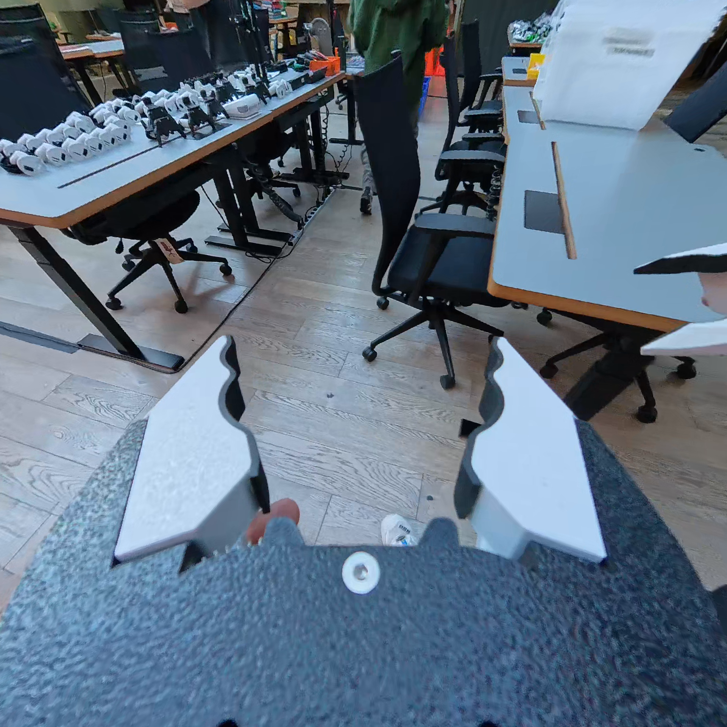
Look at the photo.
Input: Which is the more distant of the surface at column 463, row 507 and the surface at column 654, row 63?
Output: The surface at column 654, row 63
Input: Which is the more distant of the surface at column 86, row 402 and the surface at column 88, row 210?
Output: The surface at column 86, row 402
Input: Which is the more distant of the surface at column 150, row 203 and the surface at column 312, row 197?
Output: The surface at column 312, row 197
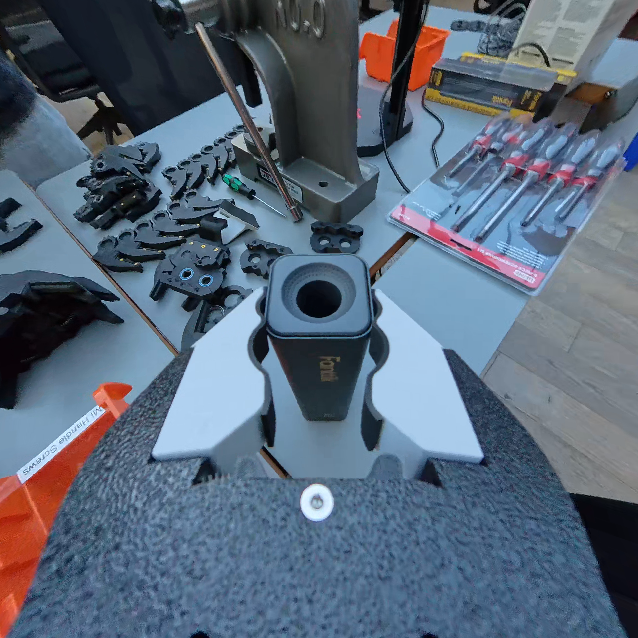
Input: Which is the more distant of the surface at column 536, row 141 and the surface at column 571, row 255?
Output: The surface at column 571, row 255
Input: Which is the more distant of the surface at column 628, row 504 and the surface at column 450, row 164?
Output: The surface at column 450, row 164
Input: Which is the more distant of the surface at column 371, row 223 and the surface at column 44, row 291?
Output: The surface at column 371, row 223
